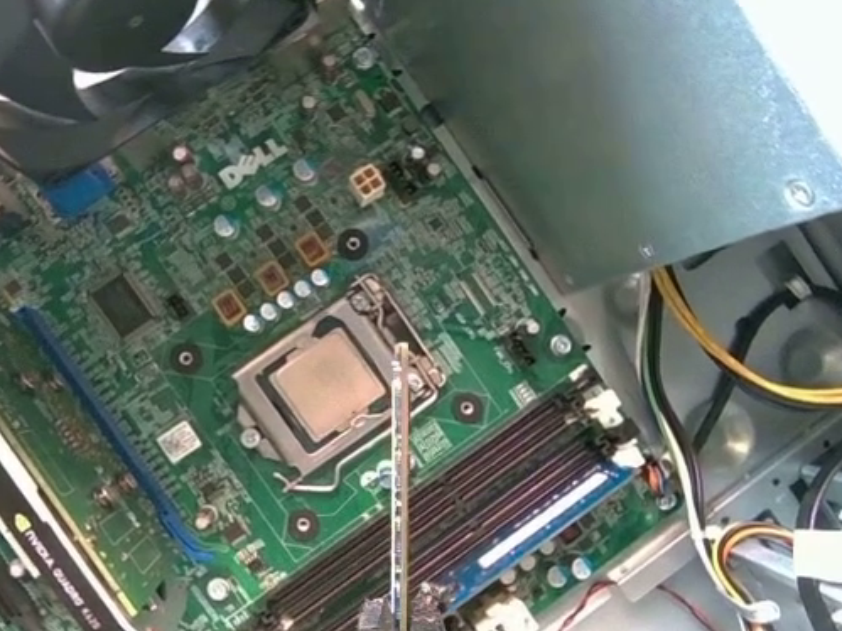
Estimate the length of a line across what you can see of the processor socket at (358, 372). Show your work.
Physical span ≈ 7.3 cm
Edge pixels: (258, 449), (414, 331)
Apparent span = √((414 - 258)² + (449 - 331)²) = 196 px
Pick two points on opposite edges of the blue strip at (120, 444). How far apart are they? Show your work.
Physical span ≈ 11.2 cm
Edge pixels: (23, 307), (203, 562)
Apparent span = √((203 - 23)² + (562 - 307)²) = 312 px
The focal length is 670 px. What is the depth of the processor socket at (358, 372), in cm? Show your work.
Depth = focal length · physical span / apparent span = 670 · 7.3 / 196 = 25.0 cm
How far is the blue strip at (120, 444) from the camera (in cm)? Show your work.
Depth = focal length · physical span / apparent span = 670 · 11.2 / 312 = 24.1 cm
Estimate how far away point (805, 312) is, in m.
0.276
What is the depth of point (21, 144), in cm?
17.3
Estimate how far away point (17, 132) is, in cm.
17.1
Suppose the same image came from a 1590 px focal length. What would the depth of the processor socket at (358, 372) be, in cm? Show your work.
Depth = focal length · physical span / apparent span = 1590 · 7.3 / 196 = 59.2 cm
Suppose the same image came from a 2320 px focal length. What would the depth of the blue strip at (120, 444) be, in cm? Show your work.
Depth = focal length · physical span / apparent span = 2320 · 11.2 / 312 = 83.3 cm
